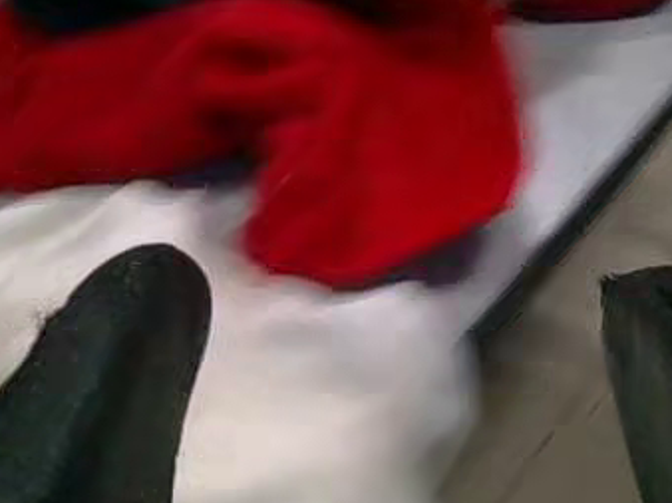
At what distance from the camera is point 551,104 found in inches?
11.08

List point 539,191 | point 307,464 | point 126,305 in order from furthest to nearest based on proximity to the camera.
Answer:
point 539,191, point 307,464, point 126,305

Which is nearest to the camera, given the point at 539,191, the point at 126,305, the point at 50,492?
the point at 50,492

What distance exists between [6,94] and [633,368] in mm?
265

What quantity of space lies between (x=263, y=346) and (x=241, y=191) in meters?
0.074

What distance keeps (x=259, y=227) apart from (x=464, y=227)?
0.058 m

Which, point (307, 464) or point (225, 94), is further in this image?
point (225, 94)

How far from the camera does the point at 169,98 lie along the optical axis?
257 mm

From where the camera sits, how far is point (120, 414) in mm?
70

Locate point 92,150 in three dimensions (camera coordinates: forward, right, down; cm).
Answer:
(27.5, -8.4, -3.5)

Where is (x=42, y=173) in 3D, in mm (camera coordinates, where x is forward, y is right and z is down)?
(287, -105, -28)

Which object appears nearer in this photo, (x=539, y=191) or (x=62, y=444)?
(x=62, y=444)

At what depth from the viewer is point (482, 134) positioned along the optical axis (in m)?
0.238

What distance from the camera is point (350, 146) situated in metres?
0.239

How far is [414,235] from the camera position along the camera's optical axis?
220 mm

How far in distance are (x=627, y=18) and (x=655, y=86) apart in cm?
4.8

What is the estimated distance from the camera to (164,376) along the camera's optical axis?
85mm

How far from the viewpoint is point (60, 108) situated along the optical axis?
0.281 metres

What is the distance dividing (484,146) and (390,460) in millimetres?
98

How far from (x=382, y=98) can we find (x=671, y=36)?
124mm

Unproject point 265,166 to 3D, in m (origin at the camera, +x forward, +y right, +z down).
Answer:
(0.238, -0.021, -0.025)

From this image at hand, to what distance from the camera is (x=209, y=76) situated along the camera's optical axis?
25.2 cm

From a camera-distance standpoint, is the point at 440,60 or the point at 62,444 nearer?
the point at 62,444
